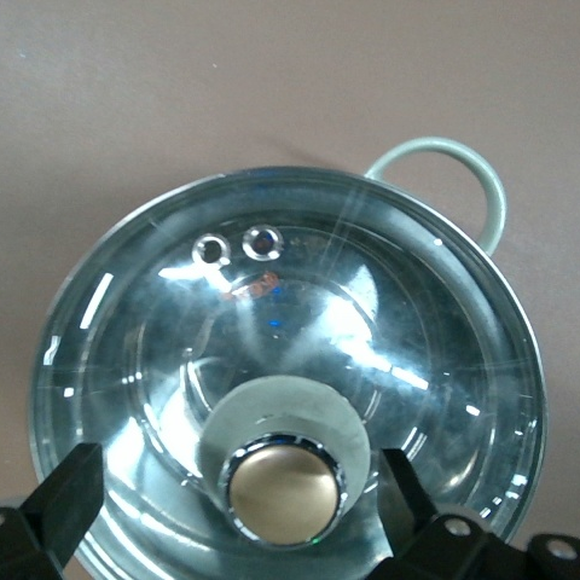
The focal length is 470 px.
Q: Sweeping the round metallic knob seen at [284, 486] farther from the lid: fingers go on which side of the round metallic knob, left or right, in the camera view?
(A) left
(B) right
A: (B) right
Q: Pushing the lid rightward: does that bring it nearer the image centre?
(A) yes
(B) no
A: (B) no
